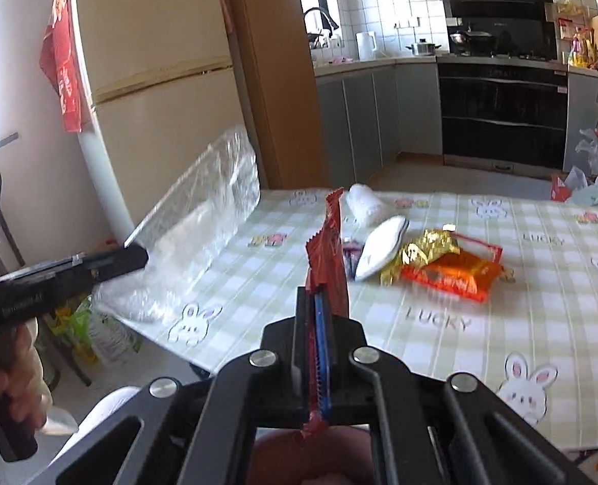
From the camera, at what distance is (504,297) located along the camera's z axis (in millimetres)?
390

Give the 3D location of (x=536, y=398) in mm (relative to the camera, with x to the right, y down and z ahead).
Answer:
(265, 185, 247)

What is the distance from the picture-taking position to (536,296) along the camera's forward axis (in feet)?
1.217

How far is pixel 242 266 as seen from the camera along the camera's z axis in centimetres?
59.7

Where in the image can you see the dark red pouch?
[330, 248]

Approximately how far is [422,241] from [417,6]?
2.591m

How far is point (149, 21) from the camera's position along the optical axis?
62.2 cm

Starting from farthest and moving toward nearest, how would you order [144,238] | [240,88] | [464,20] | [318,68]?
[464,20] > [318,68] > [240,88] > [144,238]

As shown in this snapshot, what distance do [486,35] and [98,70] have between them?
223.9 cm

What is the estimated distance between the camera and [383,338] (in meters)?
0.390

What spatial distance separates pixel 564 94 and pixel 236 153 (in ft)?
6.976

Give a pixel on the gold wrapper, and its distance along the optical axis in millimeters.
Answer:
[425, 248], 413 millimeters

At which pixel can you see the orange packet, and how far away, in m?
[456, 274], 0.381 m

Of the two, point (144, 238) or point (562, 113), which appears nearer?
point (144, 238)

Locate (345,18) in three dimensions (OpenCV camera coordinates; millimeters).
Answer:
(407, -2015, 2291)

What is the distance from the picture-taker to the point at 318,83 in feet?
4.227

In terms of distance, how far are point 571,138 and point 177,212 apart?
2190mm

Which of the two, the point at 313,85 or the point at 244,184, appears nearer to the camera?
the point at 244,184

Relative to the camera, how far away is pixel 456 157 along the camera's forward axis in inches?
78.48

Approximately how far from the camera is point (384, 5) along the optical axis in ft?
6.832

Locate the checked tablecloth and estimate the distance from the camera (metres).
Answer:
(563, 299), 0.343 metres
